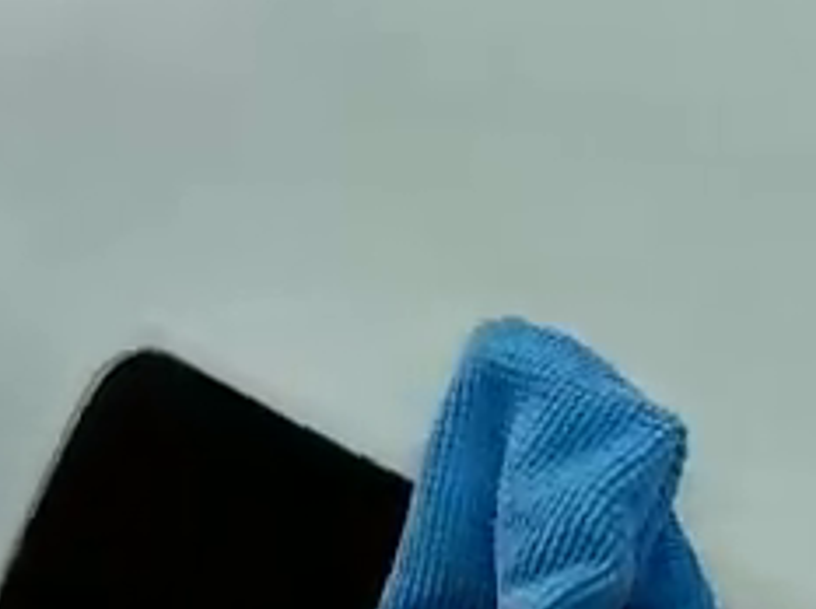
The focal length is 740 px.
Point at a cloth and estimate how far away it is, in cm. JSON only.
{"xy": [537, 530], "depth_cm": 9.8}
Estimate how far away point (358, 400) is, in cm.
15.4
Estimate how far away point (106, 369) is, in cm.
16.1
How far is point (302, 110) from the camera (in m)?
0.18
